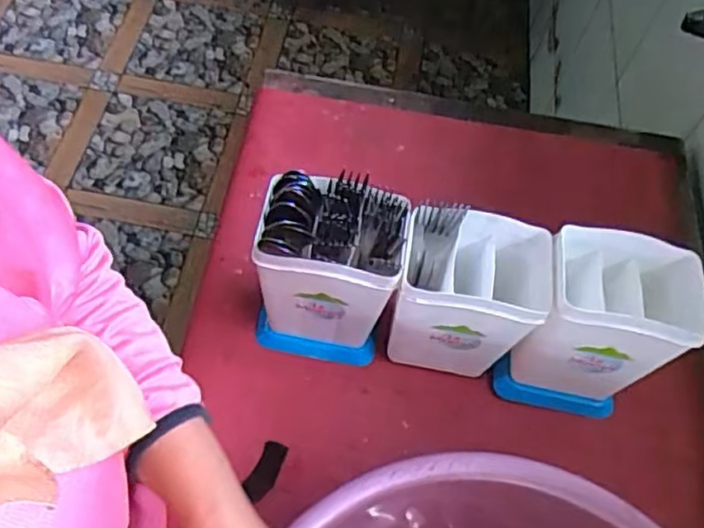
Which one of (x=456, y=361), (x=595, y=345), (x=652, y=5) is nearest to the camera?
(x=595, y=345)

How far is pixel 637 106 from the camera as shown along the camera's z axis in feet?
5.106

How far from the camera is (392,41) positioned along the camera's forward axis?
6.187 feet

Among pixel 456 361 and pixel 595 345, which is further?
pixel 456 361

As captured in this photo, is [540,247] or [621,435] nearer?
[540,247]

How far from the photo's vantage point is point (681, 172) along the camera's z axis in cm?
82.4

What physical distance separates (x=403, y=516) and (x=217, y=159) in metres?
1.254

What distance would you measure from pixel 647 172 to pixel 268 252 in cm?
50.9

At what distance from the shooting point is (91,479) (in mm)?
272

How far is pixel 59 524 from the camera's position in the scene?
25.6 cm

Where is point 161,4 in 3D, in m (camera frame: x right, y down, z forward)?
(-0.549, -0.747, 1.896)

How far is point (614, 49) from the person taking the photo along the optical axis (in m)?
1.642

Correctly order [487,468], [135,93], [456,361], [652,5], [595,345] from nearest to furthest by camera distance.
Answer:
[487,468] → [595,345] → [456,361] → [652,5] → [135,93]

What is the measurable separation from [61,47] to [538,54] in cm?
130.3

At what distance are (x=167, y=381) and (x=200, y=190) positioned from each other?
127.2 centimetres

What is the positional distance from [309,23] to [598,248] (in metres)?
1.522

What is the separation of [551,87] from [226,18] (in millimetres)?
933

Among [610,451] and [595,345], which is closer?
[595,345]

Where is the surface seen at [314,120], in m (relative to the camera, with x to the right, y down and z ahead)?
(-0.048, -0.182, 0.838)

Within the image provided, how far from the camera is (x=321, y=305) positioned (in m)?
0.587

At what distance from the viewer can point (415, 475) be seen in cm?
49.4

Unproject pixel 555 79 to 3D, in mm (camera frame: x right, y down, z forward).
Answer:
(553, -503, 1835)

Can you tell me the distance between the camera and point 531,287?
2.068 feet
